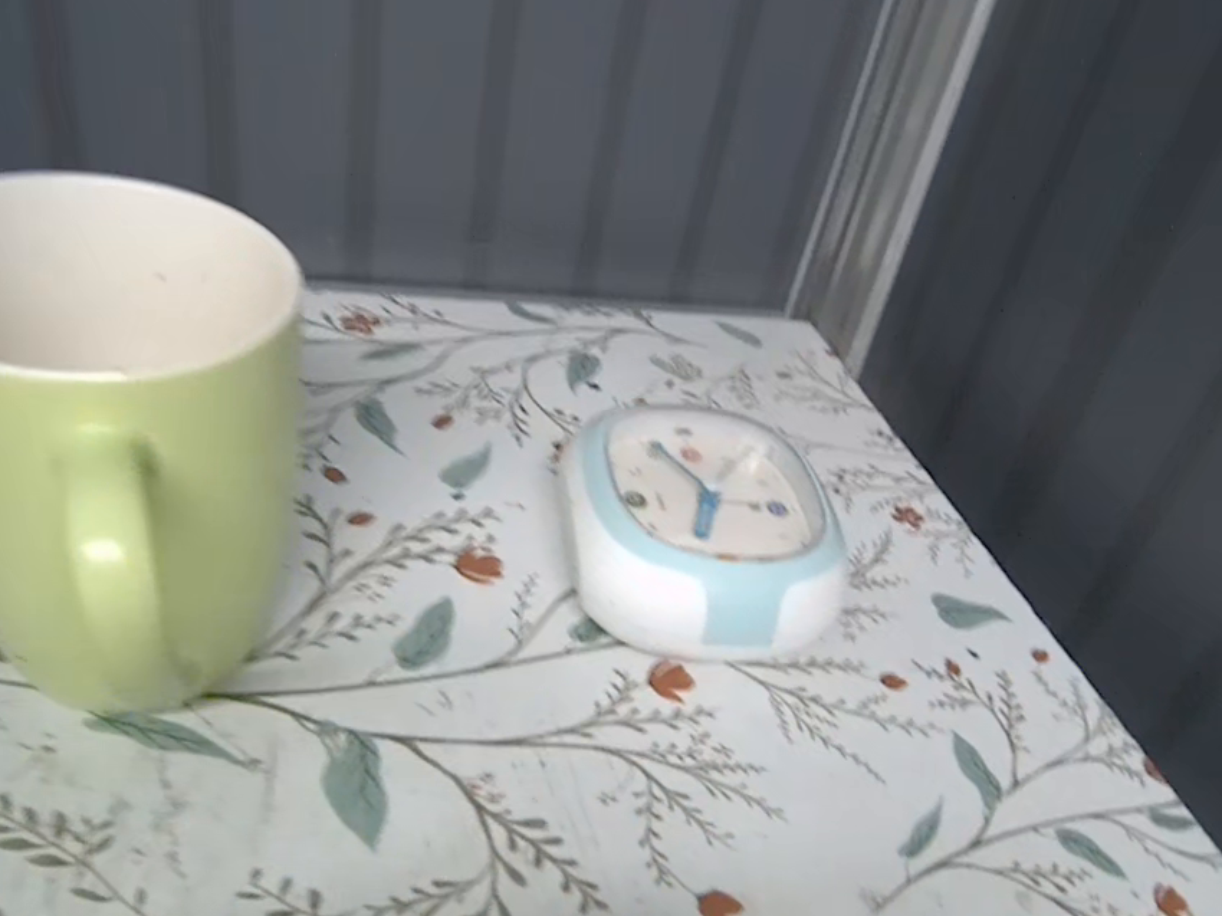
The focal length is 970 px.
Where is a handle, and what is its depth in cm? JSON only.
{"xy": [108, 465], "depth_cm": 17.9}
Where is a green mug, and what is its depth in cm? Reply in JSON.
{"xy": [69, 309], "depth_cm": 23.5}
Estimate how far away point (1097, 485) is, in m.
0.41
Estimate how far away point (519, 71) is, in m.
0.43
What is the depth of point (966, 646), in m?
0.36
